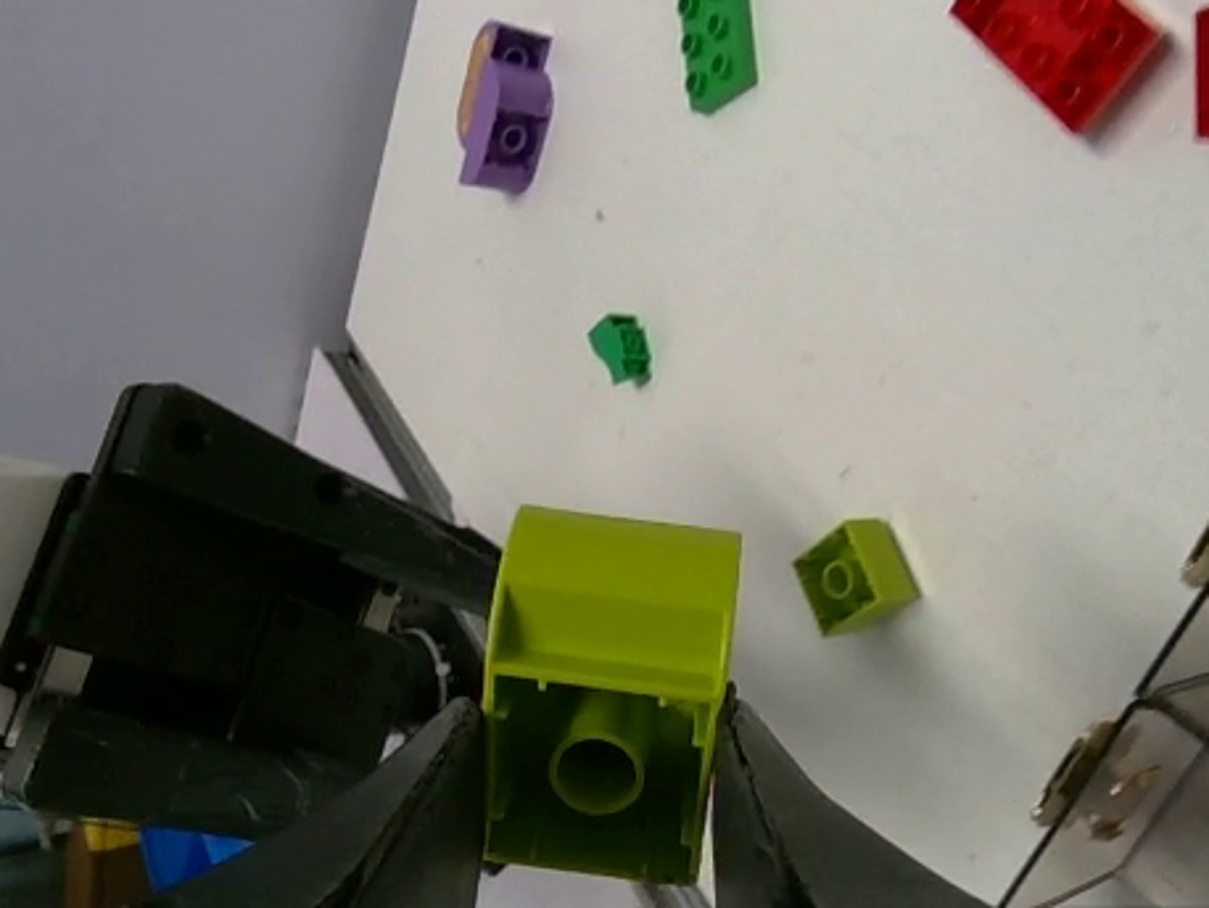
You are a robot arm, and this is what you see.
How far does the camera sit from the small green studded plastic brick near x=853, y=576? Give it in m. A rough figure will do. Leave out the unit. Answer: 0.36
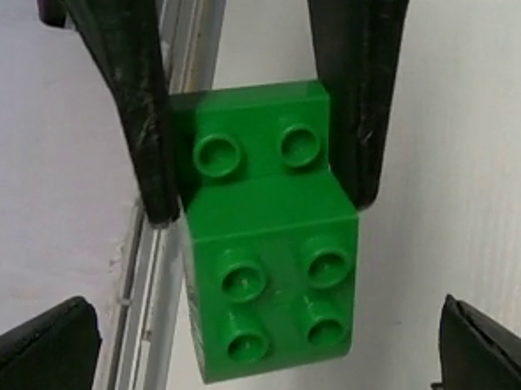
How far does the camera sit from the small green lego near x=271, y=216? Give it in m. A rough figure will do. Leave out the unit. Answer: 0.13
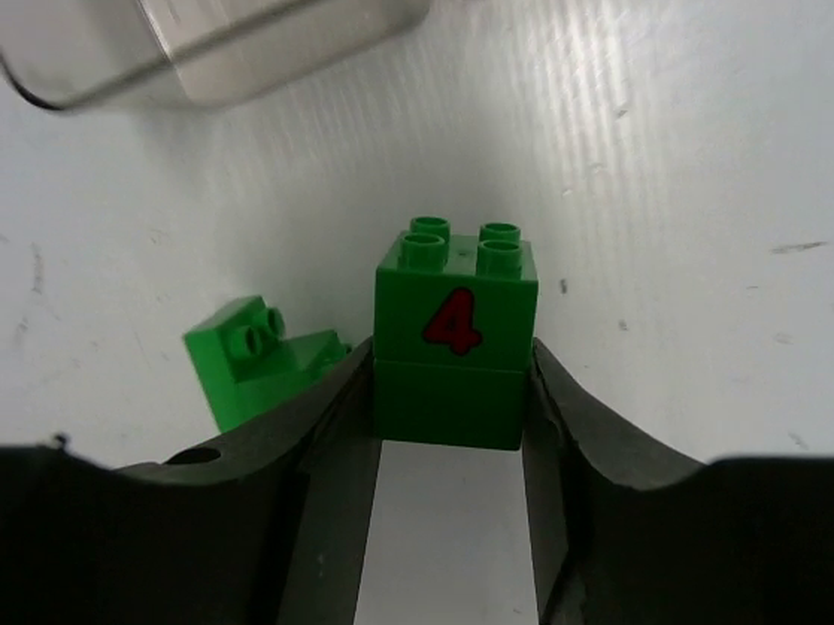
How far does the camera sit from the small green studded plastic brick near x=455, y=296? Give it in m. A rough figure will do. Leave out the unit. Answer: 0.11
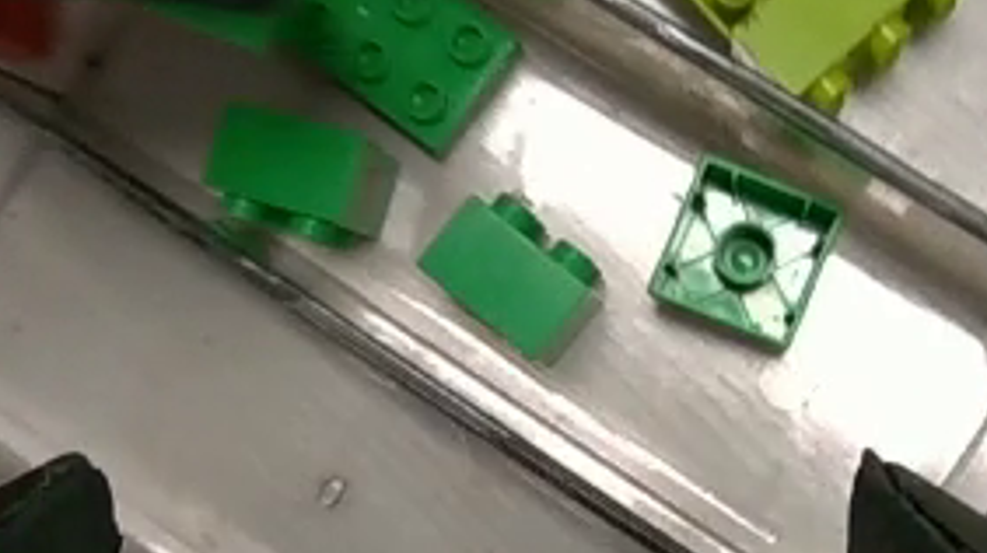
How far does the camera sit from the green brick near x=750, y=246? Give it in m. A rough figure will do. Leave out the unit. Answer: 0.29
